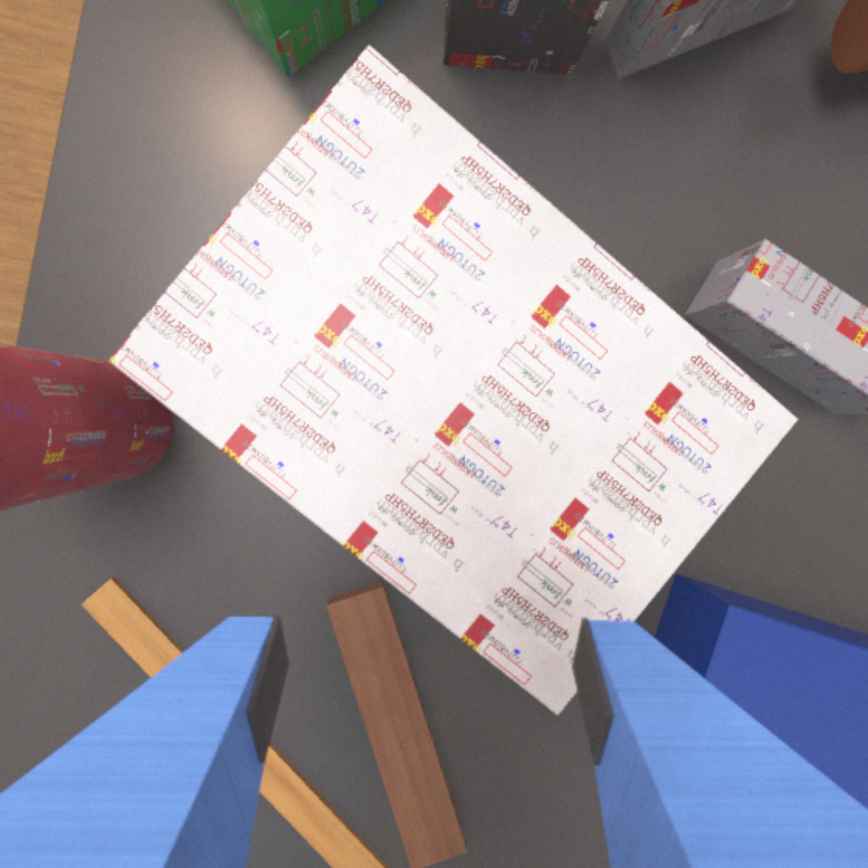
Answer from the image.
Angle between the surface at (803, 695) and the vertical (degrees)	90°
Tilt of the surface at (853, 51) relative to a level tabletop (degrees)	90°
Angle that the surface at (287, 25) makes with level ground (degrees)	90°
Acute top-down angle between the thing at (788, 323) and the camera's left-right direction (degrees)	32°
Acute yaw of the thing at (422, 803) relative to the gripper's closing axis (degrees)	72°
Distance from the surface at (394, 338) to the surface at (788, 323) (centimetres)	17.1cm
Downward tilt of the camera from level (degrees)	86°
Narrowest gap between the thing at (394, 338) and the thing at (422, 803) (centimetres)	1.9cm
